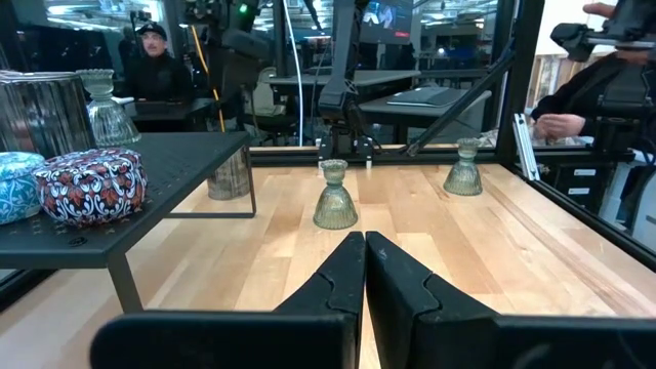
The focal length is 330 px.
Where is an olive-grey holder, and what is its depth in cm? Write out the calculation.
Position in the image: (335, 196)
Endpoints: (335, 159), (335, 229)
Span in pixels = 229 - 159 = 70 px
True span ≈ 10.4 cm
Distance from the camera = focal length · true span / span in pixels = 330 · 10.4 / 70 = 49.0 cm
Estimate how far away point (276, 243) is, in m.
0.466
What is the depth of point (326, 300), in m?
0.061
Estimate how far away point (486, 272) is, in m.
0.394
